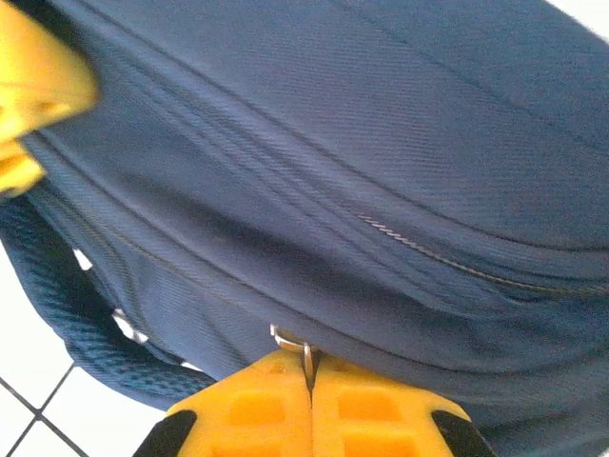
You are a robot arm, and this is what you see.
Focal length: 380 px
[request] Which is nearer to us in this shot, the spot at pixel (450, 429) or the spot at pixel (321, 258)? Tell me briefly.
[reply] Closer: the spot at pixel (450, 429)
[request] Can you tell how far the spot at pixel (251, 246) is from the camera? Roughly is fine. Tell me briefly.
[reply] 9 cm from the camera.
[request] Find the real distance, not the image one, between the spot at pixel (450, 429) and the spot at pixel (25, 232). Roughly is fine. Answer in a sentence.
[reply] It comes to 15 cm.
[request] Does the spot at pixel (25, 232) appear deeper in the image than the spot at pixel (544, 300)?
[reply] Yes
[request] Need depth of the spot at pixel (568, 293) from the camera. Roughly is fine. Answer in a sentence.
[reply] That's 8 cm.
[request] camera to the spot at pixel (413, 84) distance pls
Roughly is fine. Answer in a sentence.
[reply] I'd estimate 8 cm.
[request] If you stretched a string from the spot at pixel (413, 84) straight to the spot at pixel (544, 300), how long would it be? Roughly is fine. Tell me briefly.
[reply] About 5 cm.
